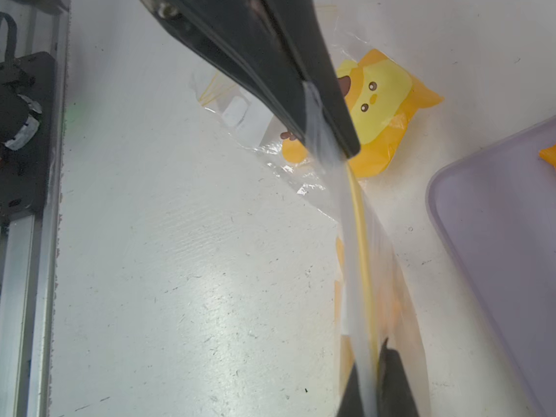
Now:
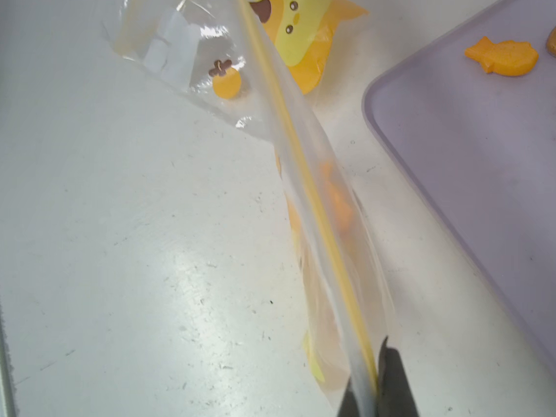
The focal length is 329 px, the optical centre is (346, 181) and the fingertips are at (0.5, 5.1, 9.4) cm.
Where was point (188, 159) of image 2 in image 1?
[247, 217]
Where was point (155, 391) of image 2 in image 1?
out of view
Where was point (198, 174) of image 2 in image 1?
[254, 234]
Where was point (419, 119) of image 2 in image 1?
[484, 218]
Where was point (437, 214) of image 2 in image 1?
[493, 332]
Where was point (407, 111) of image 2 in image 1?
[471, 206]
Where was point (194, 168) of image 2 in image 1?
[251, 227]
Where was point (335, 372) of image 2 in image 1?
out of view
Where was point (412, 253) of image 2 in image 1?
[461, 369]
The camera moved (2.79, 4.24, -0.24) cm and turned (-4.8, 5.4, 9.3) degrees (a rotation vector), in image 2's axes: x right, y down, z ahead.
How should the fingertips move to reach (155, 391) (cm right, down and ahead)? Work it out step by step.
In image 1: out of view, so can't triangulate
Depth ≈ 23.6 cm
Right of the camera ≈ -13.8 cm
Down from the camera ≈ 14.1 cm
From the fingertips = (right, down, depth) − fingertips = (-13.8, 14.1, 23.6) − (0.5, 5.1, 9.4) = (-14.3, 9.0, 14.2) cm
Would closing now pinch that exact spot? no
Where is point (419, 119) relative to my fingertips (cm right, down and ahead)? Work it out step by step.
In image 1: (484, 218)
Lens distortion: small, but non-square pixels can throw off triangulation
Depth ≈ 31.3 cm
Right of the camera ≈ 7.0 cm
Down from the camera ≈ -5.5 cm
From the fingertips = (right, down, depth) − fingertips = (7.0, -5.5, 31.3) − (0.5, 5.1, 9.4) = (6.5, -10.6, 21.9) cm
Would closing now pinch that exact spot? no
